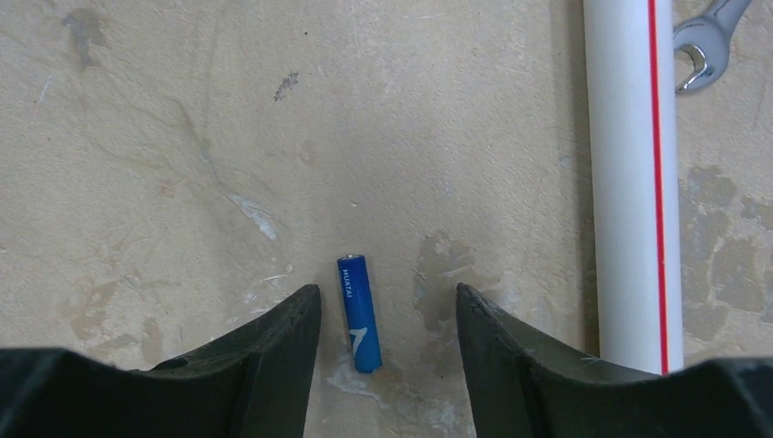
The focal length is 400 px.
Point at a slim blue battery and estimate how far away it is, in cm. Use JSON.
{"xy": [353, 271], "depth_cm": 14.4}
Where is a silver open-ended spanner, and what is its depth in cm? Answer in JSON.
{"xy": [704, 32], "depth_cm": 14.3}
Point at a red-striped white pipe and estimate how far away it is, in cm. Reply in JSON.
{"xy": [629, 43], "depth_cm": 12.1}
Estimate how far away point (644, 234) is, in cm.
12.4
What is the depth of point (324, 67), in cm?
14.7
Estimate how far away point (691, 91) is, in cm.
14.7
